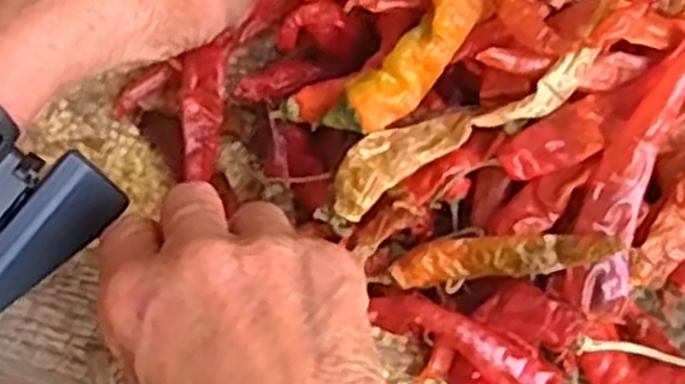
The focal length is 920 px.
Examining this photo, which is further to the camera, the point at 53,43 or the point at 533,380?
the point at 533,380

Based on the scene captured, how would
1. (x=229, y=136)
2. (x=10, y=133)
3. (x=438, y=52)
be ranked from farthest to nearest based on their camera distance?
(x=229, y=136) > (x=438, y=52) > (x=10, y=133)

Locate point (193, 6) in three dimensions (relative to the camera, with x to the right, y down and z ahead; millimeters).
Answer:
(-54, -68, 334)

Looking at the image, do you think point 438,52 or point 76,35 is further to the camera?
point 438,52

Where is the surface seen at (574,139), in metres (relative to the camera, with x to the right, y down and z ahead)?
(0.081, -0.019, 0.321)

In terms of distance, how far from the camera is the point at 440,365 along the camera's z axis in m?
0.347

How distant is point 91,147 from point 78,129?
0.011 meters

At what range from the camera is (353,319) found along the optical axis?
26.3 cm

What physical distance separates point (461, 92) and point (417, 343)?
0.100 m

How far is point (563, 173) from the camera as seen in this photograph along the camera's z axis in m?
0.323

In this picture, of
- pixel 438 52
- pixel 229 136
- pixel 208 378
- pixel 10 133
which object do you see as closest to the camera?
pixel 208 378

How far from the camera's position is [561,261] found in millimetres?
317

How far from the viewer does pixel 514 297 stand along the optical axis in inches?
12.79

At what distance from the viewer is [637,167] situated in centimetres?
31.2

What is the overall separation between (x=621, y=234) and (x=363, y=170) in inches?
3.61

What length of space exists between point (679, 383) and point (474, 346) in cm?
7.6

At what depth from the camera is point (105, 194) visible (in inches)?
12.77

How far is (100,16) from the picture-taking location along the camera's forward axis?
302 mm

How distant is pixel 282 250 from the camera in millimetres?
266

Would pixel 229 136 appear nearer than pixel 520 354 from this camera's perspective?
No

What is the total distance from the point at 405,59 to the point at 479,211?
6.3 centimetres

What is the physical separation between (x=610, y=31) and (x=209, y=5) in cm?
14.5

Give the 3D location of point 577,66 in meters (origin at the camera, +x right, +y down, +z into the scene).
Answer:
(0.082, -0.044, 0.320)
